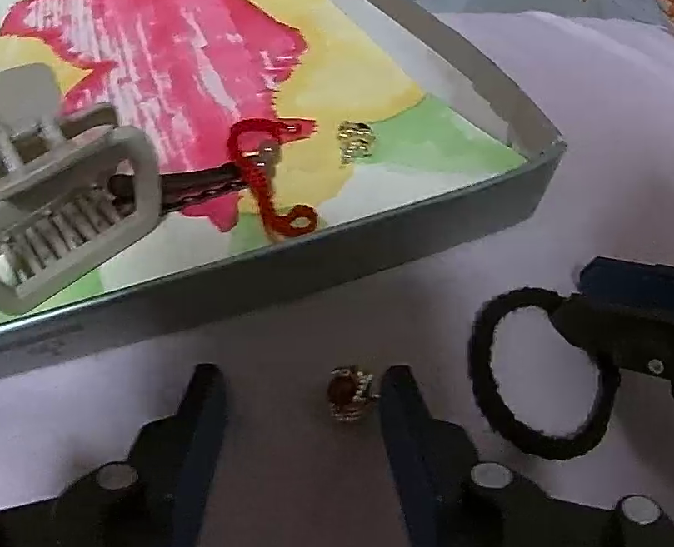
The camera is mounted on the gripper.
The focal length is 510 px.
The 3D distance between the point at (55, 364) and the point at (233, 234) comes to 6.6 cm.
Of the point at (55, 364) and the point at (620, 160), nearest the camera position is the point at (55, 364).
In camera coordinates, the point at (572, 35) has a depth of 31.3 cm.
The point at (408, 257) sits 15.7 cm from the camera.
